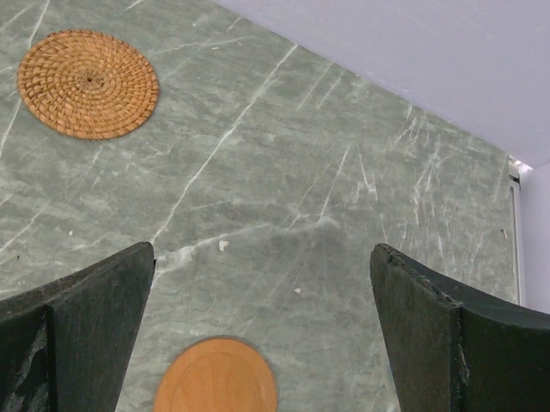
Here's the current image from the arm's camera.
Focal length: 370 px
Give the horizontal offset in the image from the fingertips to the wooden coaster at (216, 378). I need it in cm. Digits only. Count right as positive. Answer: -3.8
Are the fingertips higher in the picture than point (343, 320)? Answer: yes
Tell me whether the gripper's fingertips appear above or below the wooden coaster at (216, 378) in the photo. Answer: above
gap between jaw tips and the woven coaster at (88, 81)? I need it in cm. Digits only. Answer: 25.7
